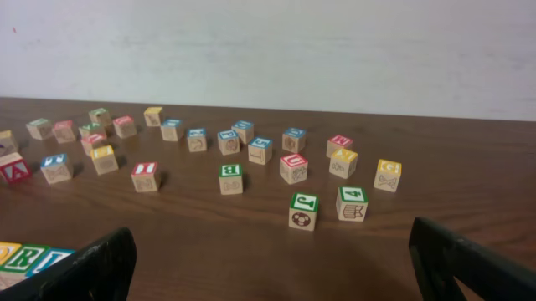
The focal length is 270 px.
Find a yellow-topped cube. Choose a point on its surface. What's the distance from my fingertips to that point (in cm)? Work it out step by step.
Where the fingertips would meet: at (264, 248), depth ≈ 9.5 cm
Yellow-topped cube: at (389, 168), depth ≈ 37.0 cm
Forward = object depth − fingertip depth = 37.0 − 9.5 = 27.5 cm
Right of the fingertips ≈ 17.0 cm
Down from the fingertips ≈ -0.8 cm
Straight-line distance = √(forward² + right² + down²) = √(27.5² + 17.0² + (-0.8)²) = 32.3 cm
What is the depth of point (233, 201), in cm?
36.3
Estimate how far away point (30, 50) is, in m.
0.65
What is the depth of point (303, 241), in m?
0.30
